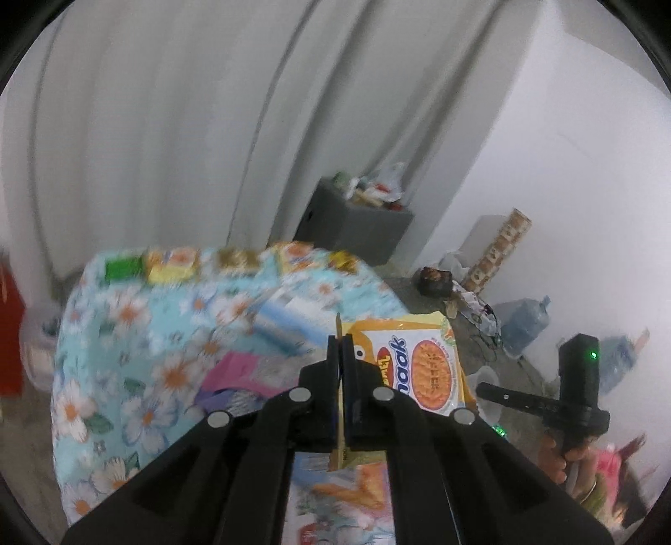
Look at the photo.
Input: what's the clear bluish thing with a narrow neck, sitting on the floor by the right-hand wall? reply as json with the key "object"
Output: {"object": "large plastic water bottle"}
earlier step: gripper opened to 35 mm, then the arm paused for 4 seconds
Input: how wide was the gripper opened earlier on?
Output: 35 mm
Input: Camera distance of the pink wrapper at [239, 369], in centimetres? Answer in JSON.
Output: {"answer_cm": 22.6}
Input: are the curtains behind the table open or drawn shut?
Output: drawn shut
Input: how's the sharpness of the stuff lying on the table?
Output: it's rather soft and blurry, so the small print is hard to read.
